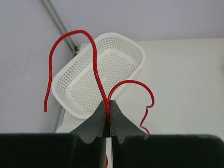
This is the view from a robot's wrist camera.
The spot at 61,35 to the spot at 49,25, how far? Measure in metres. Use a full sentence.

The spot at 49,25 lies at a distance from the spot at 61,35 of about 0.088 metres.

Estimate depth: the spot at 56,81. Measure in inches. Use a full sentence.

The z-distance from the camera to the spot at 56,81 is 25.2 inches.

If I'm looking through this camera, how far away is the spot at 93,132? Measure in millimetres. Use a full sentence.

The spot at 93,132 lies at roughly 77 millimetres from the camera.

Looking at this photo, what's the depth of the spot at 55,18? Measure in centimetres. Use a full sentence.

The spot at 55,18 has a depth from the camera of 66.7 centimetres.

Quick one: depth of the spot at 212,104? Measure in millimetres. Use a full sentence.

Relative to the camera, the spot at 212,104 sits at a depth of 576 millimetres.

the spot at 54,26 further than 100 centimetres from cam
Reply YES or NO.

NO

